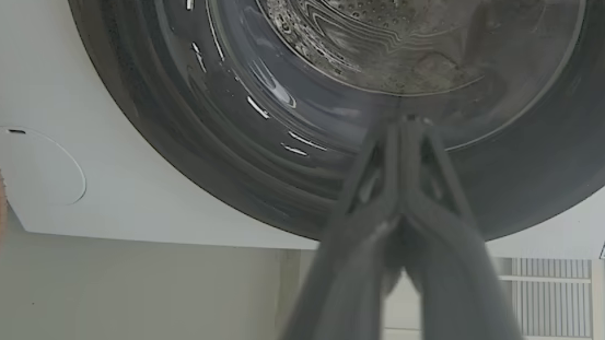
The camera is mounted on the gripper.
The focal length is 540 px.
How far does the camera sit from the spot at (224, 173)? Answer in centimetres. Digits only.
52.8
What's the range from the camera to the spot at (194, 325)? Answer in centimetres. Digits only.
125.0
What distance separates the spot at (56, 90) from the spot at (3, 305)? Answer in centimetres. Digits only.
32.6
how far is the spot at (224, 173) from the spot at (444, 54) in real life
Answer in centimetres. Digits only.
23.4
Next: the spot at (444, 54) or the spot at (56, 90), which is closer to the camera?
spot at (444, 54)
the depth at the spot at (318, 132)? Answer in centimetres. Digits only.
53.6
Q: distance between the spot at (347, 143) and the spot at (318, 132)? Answer in centimetres. Digits only.
3.0
what is distance of the spot at (3, 305) to the camera
Answer in centimetres. Digits only.
74.5
